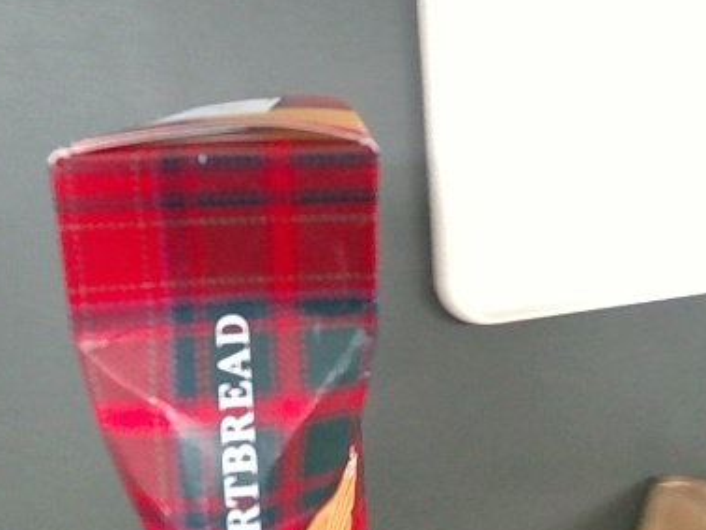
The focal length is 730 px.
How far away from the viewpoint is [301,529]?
0.305ft

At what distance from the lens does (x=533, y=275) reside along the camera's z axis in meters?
0.491

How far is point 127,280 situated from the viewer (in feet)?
0.271

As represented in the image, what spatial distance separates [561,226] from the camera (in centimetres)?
48.6

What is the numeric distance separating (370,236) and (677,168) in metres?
0.460

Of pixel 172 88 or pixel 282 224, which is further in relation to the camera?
pixel 172 88

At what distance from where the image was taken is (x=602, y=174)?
1.582 feet

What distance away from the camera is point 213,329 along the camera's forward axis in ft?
0.276

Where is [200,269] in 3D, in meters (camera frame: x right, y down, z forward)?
(-0.018, 0.001, 0.083)

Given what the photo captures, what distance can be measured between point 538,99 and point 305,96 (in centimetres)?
14.7

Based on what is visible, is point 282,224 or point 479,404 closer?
point 282,224

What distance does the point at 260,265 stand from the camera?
8.4cm

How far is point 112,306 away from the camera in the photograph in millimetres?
83

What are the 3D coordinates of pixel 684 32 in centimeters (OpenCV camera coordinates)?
(20.8, -14.6, 46.8)

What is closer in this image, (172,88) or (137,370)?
(137,370)

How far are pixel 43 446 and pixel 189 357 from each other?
1.422 feet

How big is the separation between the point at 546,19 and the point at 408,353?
22.9cm

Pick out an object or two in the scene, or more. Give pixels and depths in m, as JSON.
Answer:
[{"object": "box", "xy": [221, 374], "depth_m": 0.085}]
